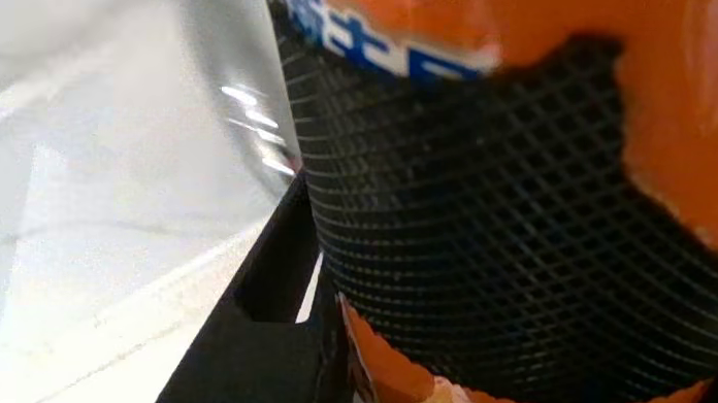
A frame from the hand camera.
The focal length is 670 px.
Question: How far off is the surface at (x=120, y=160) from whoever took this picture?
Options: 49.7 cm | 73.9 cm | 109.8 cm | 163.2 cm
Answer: 49.7 cm

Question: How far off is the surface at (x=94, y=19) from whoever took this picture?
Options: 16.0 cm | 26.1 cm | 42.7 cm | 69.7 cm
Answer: 42.7 cm

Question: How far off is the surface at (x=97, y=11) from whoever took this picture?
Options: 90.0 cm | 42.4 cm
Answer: 42.4 cm

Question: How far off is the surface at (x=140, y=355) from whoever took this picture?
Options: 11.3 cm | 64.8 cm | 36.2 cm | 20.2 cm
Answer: 64.8 cm

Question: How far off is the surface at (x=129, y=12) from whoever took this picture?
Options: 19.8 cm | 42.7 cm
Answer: 42.7 cm

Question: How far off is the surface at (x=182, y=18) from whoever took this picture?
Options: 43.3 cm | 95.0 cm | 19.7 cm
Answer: 43.3 cm

